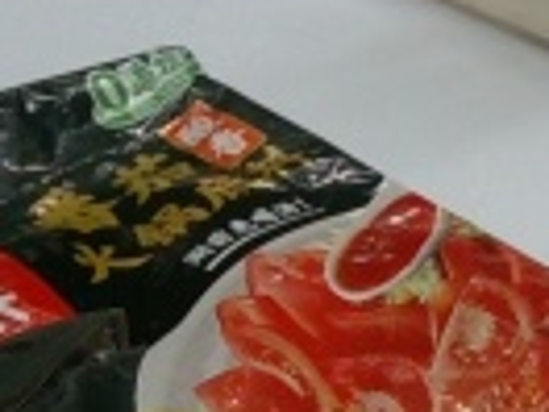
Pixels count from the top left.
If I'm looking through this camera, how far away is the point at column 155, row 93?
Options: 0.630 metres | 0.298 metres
0.298 metres
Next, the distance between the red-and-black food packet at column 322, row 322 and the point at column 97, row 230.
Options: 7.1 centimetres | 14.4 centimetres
7.1 centimetres
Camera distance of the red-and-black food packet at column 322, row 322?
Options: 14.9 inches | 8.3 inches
8.3 inches
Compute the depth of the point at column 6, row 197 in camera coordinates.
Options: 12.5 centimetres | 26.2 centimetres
26.2 centimetres
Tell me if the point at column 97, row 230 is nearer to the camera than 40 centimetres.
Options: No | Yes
Yes
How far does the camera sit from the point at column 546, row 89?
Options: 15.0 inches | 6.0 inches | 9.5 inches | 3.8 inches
15.0 inches
